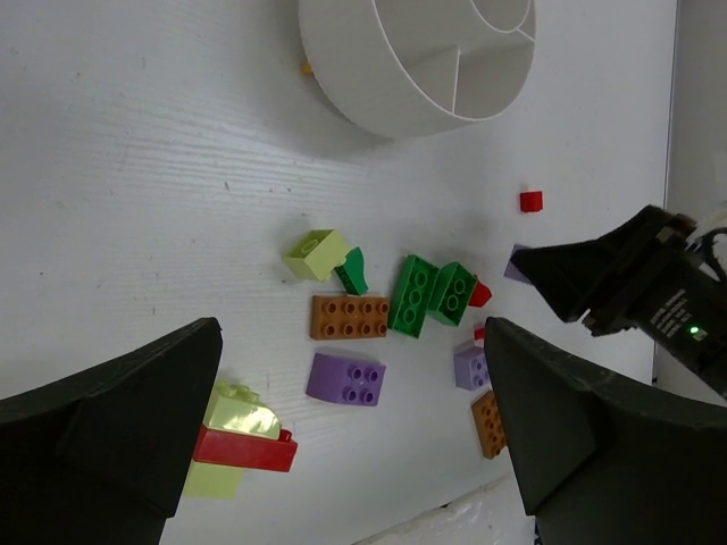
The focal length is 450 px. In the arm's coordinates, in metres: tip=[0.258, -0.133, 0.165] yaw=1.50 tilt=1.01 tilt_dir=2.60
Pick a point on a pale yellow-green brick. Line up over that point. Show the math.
Pale yellow-green brick: pixel (322, 250)
Where the gripper would land: (208, 299)
Error right in the image ≈ 0.064 m
Error up in the image ≈ 0.031 m
Image right, in the arm's axes = (cos(yaw), sin(yaw)) = (cos(1.50), sin(1.50)) = (0.071, 0.997)
Image up, in the arm's axes = (-sin(yaw), cos(yaw)) = (-0.997, 0.071)
Move = error right * image right + error up * image up = 0.064 * (0.071, 0.997) + 0.031 * (-0.997, 0.071) = (-0.026, 0.066) m
New position = tip + move = (0.258, -0.133) + (-0.026, 0.066) = (0.232, -0.067) m
Length of the move = sqrt((-0.026)^2 + 0.066^2) = 0.071 m
Already lined up (within 0.02 m)? 0.071 >= 0.02, so no
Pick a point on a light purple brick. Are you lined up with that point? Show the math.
Light purple brick: pixel (514, 273)
Where the gripper would land: (208, 299)
Error right in the image ≈ 0.252 m
Error up in the image ≈ 0.013 m
Image right, in the arm's axes = (cos(yaw), sin(yaw)) = (cos(1.50), sin(1.50)) = (0.071, 0.997)
Image up, in the arm's axes = (-sin(yaw), cos(yaw)) = (-0.997, 0.071)
Move = error right * image right + error up * image up = 0.252 * (0.071, 0.997) + 0.013 * (-0.997, 0.071) = (0.005, 0.252) m
New position = tip + move = (0.258, -0.133) + (0.005, 0.252) = (0.263, 0.119) m
Length of the move = sqrt(0.005^2 + 0.252^2) = 0.252 m
Lined up (within 0.02 m)? 0.252 >= 0.02, so no
